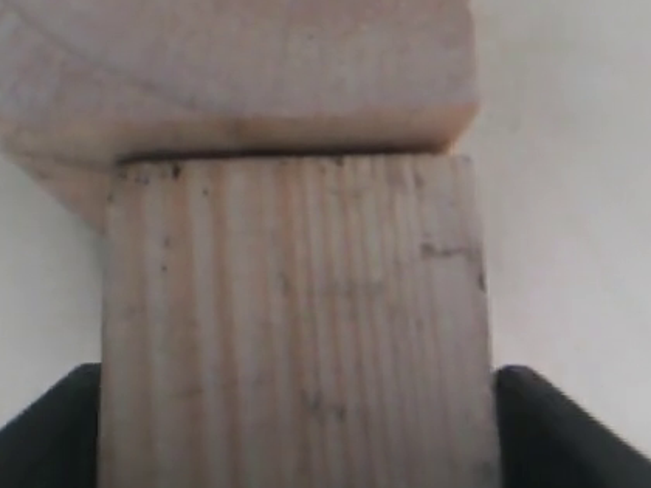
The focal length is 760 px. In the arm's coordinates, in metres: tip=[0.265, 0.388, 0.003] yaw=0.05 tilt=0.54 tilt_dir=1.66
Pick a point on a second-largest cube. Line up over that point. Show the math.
Second-largest cube: at (228, 6)
Going straight down, the gripper lands at: (298, 410)
Gap right in the picture ≈ -0.009 m
Gap up in the picture ≈ 0.049 m
Picture right, in the arm's axes = (cos(yaw), sin(yaw)) = (cos(0.05), sin(0.05)) = (0.999, 0.050)
Picture up, in the arm's axes = (-sin(yaw), cos(yaw)) = (-0.050, 0.999)
Move = gap right × picture right + gap up × picture up = -0.009 × (0.999, 0.050) + 0.049 × (-0.050, 0.999) = (-0.011, 0.049) m
Goal = tip + move = (0.265, 0.388) + (-0.011, 0.049) = (0.254, 0.437) m
Distance to move = √((-0.011)² + 0.049²) = 0.050 m
Lined up before moving (within 0.02 m)? 0.050 ≥ 0.02, so no
